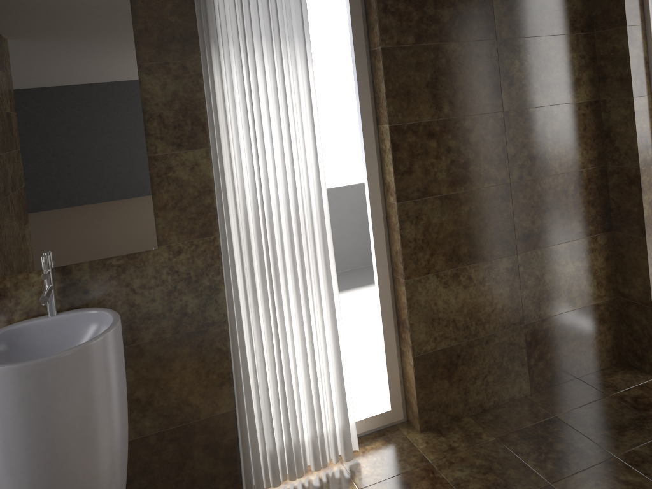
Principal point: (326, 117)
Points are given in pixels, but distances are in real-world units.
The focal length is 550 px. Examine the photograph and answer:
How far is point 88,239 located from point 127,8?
882 millimetres

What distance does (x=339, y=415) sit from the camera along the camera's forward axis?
7.69ft

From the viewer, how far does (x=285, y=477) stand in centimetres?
226

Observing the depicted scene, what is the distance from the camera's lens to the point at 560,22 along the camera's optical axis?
2.86 meters

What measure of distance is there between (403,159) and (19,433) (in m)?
1.72

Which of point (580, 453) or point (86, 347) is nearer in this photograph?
point (86, 347)

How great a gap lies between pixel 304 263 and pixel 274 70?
81 centimetres

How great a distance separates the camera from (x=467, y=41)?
2.66 m

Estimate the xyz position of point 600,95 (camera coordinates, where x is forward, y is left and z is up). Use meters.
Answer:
(2.94, -1.47, 0.12)

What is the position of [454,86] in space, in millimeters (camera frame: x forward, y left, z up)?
(2625, -612, 148)

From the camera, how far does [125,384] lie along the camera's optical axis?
1867 mm

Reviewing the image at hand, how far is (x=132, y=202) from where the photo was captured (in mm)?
2107

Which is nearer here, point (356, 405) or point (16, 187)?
point (16, 187)

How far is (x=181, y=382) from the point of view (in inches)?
85.4

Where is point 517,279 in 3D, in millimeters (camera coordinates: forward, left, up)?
(2740, -956, -806)

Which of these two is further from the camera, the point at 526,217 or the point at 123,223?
the point at 526,217

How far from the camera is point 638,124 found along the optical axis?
109 inches

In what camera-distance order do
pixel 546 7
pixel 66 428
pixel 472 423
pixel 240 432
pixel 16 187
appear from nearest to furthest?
pixel 66 428 < pixel 16 187 < pixel 240 432 < pixel 472 423 < pixel 546 7

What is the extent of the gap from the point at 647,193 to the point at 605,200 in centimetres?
22

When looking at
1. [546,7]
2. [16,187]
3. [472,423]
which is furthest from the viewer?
[546,7]

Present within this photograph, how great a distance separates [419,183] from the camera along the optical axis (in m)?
2.55

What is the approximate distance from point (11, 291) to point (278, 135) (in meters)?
1.12

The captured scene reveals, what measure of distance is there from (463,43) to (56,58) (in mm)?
1774
